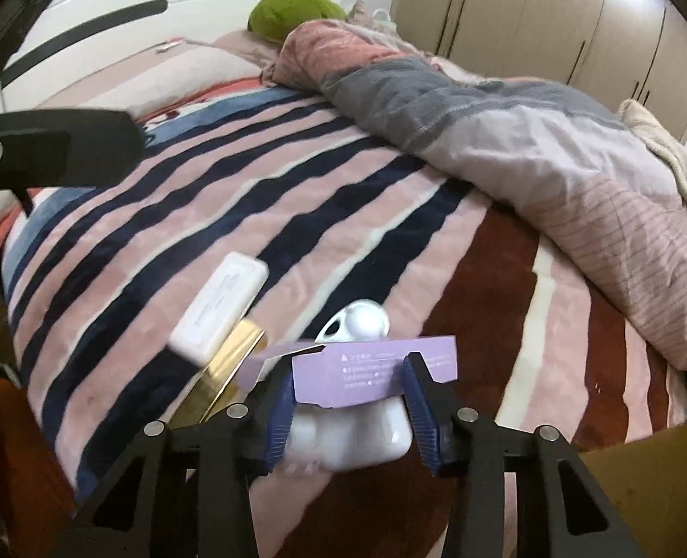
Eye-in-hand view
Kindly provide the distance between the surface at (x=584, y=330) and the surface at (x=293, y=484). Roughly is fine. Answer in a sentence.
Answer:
The real-world distance between the surface at (x=584, y=330) and the surface at (x=293, y=484) is approximately 0.27 m.
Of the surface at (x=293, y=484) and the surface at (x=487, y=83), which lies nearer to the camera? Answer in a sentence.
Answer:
Of the surface at (x=487, y=83) and the surface at (x=293, y=484), the one nearer the lens is the surface at (x=293, y=484).
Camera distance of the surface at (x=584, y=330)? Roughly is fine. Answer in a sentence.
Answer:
The z-distance from the camera to the surface at (x=584, y=330) is 0.20 m.
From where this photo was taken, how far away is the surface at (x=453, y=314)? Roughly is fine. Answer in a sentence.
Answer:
The camera's distance to the surface at (x=453, y=314) comes out to 0.19 m.
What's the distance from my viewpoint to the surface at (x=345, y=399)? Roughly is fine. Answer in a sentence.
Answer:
Measured from the camera, the surface at (x=345, y=399) is 0.11 m away.
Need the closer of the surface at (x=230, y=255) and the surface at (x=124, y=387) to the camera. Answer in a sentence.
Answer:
Depth-wise, of the surface at (x=230, y=255) and the surface at (x=124, y=387), the nearer is the surface at (x=124, y=387).
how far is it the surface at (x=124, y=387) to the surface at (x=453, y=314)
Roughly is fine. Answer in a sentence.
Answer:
Taking depth into account, the surface at (x=124, y=387) and the surface at (x=453, y=314) are 0.23 m apart.
